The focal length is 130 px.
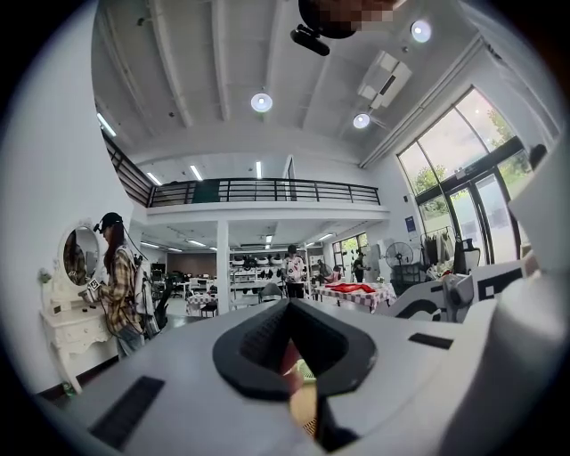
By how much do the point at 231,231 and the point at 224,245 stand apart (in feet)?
4.717

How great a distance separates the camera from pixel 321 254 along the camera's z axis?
644.0 centimetres

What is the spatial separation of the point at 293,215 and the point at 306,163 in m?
2.140

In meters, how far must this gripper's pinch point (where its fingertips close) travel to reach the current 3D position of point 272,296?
2.760

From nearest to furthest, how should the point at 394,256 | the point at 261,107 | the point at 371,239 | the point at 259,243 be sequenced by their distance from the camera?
the point at 261,107
the point at 394,256
the point at 371,239
the point at 259,243

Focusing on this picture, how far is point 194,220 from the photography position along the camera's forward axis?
9.606 feet

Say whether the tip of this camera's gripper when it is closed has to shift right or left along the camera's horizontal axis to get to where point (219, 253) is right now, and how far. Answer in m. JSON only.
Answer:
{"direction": "left", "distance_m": 1.515}

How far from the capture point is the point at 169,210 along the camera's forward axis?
280.3cm

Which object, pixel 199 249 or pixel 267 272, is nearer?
pixel 267 272

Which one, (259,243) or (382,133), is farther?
(259,243)

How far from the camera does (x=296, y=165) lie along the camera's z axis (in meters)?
4.114

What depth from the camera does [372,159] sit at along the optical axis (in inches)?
158.33

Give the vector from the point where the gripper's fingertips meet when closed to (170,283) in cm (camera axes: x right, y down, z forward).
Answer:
(-172.9, 75.1, 145.7)

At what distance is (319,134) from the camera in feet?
14.040

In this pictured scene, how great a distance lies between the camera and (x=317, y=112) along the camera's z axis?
3465 mm

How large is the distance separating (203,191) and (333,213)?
11.877 feet

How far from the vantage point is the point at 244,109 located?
135.90 inches

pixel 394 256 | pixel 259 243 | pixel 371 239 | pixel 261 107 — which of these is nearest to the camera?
pixel 261 107

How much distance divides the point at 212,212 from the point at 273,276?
229.9 cm

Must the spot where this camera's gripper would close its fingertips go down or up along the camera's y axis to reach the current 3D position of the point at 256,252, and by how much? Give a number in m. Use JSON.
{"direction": "down", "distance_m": 0.513}

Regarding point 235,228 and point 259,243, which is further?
point 259,243

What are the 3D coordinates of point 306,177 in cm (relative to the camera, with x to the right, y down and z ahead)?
(66.8, -165.6, 404.5)

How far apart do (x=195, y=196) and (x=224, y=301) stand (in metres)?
2.821

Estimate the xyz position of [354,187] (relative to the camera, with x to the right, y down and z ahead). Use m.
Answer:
(2.301, -1.437, 4.127)

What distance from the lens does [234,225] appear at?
3.808 m

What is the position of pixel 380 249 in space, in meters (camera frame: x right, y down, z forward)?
(3.245, 0.676, 4.006)

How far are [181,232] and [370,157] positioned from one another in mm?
6948
